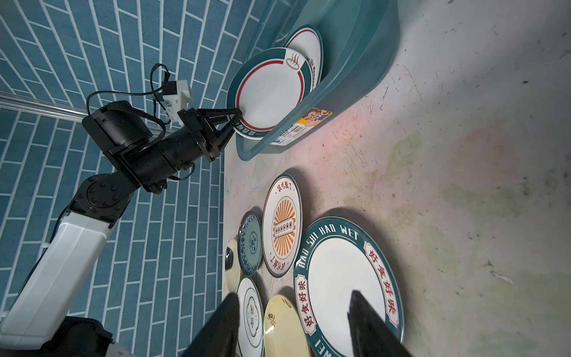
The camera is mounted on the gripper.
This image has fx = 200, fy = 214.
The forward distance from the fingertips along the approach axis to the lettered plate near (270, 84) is 0.35 meters.
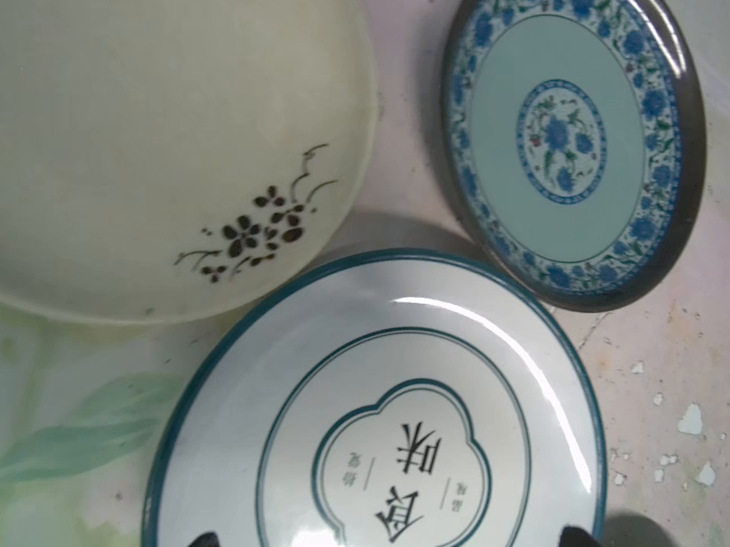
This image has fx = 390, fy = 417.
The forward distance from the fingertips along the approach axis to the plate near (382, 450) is 0.06 meters.
